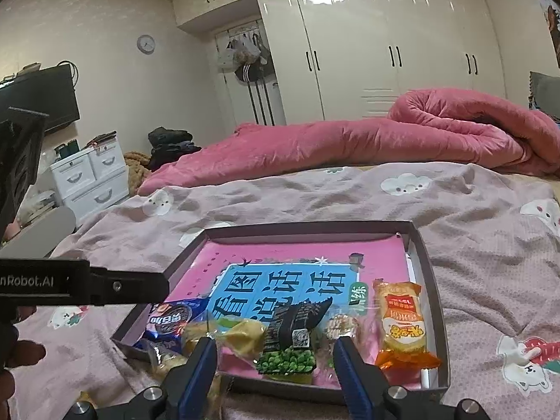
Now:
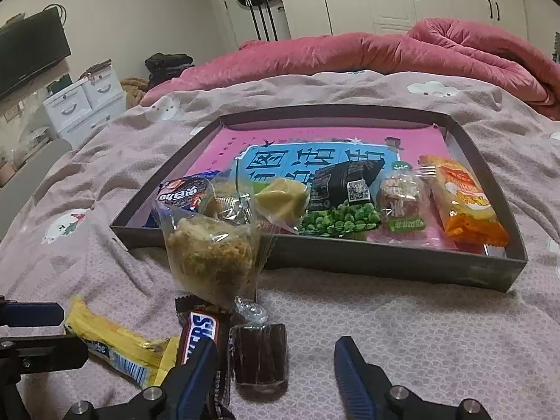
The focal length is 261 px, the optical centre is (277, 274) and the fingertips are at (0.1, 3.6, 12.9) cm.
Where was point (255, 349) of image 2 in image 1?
out of view
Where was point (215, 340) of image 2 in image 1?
out of view
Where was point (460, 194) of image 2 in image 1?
[395, 328]
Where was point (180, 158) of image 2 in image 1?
[169, 274]
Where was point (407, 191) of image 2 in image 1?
[345, 331]
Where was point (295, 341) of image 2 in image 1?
out of view
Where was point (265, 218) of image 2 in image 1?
[232, 351]
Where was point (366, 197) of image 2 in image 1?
[306, 345]
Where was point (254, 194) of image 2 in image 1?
[222, 332]
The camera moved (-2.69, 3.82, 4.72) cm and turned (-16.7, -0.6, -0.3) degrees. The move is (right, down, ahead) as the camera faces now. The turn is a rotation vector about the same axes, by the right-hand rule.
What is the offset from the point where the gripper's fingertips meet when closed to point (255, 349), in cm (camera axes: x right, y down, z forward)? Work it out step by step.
In image 1: out of view, so can't triangulate
Estimated depth ≈ 11.1 cm
Right of the camera = (x - centre x) · depth / focal length = (255 - 277) · 11.1 / 261 = -0.9 cm
Down from the camera = (y - centre y) · depth / focal length = (349 - 274) · 11.1 / 261 = 3.2 cm
From the fingertips = (right, down, depth) - fingertips = (-0.9, 3.2, 11.1) - (0.1, 3.6, 12.9) = (-1.0, -0.4, -1.8) cm
Between the fingers? yes
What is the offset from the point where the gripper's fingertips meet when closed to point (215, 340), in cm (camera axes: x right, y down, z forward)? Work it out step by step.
In image 1: out of view, so can't triangulate
Estimated depth ≈ 13.0 cm
Right of the camera ≈ -3.2 cm
Down from the camera ≈ 3.5 cm
From the fingertips = (right, down, depth) - fingertips = (-3.2, 3.5, 13.0) - (0.1, 3.6, 12.9) = (-3.3, -0.1, 0.1) cm
Between the fingers? maybe
